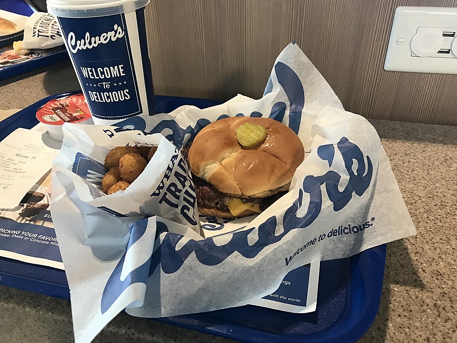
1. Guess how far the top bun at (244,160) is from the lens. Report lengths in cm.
50.8 cm.
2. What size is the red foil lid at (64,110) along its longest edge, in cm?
6.6 cm end to end.
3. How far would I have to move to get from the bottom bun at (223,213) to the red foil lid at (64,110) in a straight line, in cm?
Around 26.0 cm, point to point.
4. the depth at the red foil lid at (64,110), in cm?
62.7 cm or so.
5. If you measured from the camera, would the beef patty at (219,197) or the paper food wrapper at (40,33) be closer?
The beef patty, I think.
